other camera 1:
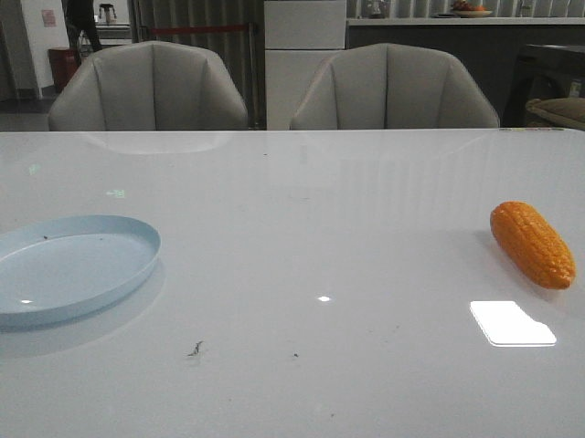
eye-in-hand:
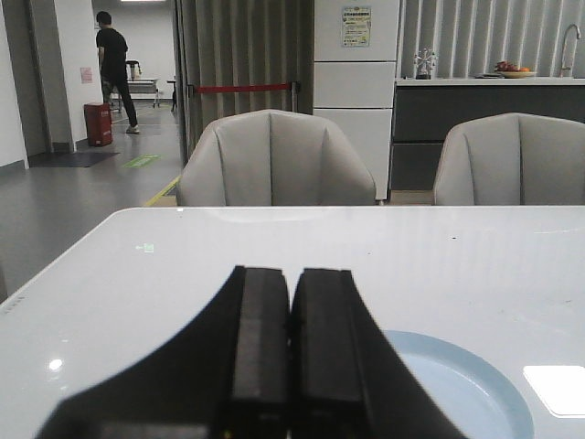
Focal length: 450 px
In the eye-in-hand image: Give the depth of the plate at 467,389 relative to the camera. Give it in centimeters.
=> 39.6
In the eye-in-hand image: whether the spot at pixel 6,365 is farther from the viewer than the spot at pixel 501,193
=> No.
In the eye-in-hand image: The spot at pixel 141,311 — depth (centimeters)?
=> 52.2
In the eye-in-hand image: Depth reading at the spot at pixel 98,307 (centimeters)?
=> 53.4
